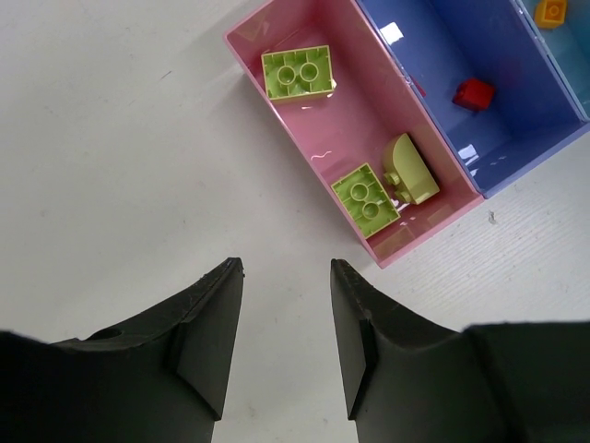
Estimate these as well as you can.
Measured across, the yellow lego at (x=408, y=174) comes to 1.1 inches.
The length of the yellow lego at (x=408, y=174) is about 1.9 inches.
The actual distance between the yellow lego at (x=408, y=174) and the pink container at (x=341, y=131) is close to 2.5 inches.
The pink container at (x=341, y=131) appears at a camera distance of 10.9 inches.
